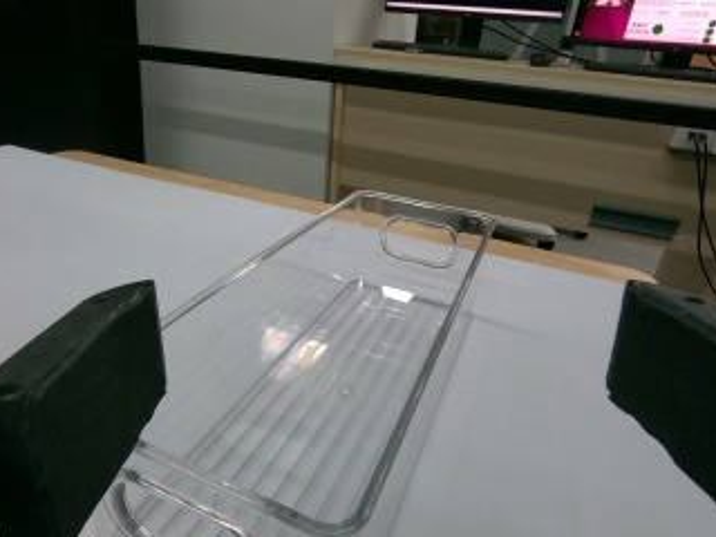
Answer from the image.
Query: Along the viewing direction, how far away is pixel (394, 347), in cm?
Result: 29.9 centimetres, roughly.
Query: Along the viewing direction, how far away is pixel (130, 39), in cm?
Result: 142.7 centimetres, roughly.
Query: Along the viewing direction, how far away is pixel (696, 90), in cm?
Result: 117.2 centimetres, roughly.
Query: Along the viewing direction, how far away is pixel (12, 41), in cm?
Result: 133.5 centimetres, roughly.
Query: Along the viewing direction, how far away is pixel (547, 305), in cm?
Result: 37.1 centimetres, roughly.
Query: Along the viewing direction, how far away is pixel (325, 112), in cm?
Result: 154.5 centimetres, roughly.
